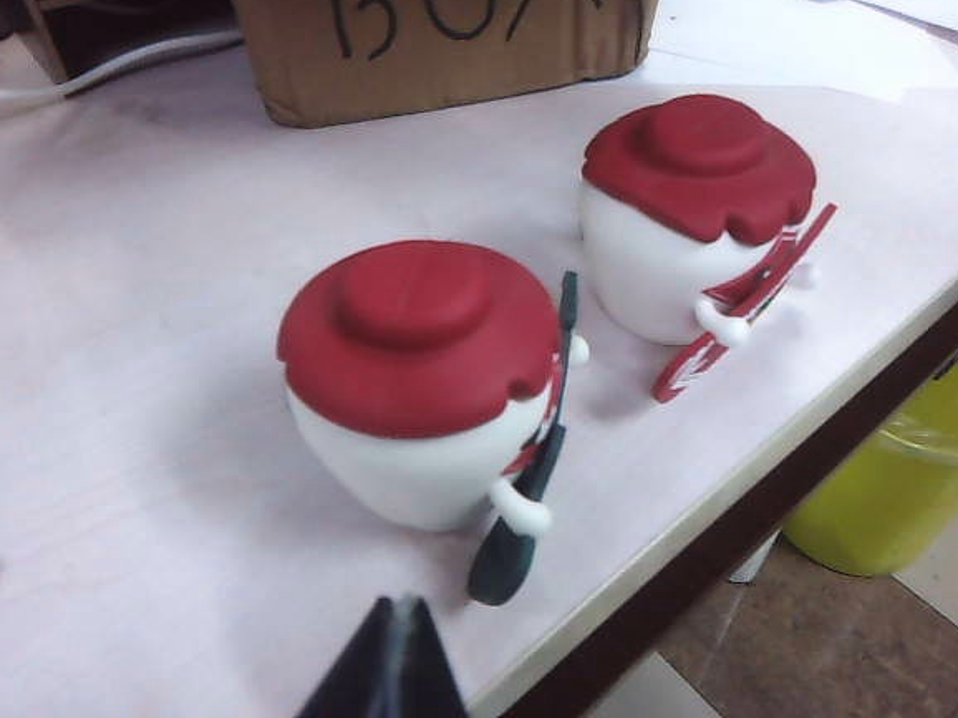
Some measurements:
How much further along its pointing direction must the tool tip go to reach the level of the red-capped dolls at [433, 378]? Estimated 67 mm.
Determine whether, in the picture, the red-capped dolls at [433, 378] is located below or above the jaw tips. The red-capped dolls at [433, 378] appears above the jaw tips in the picture.
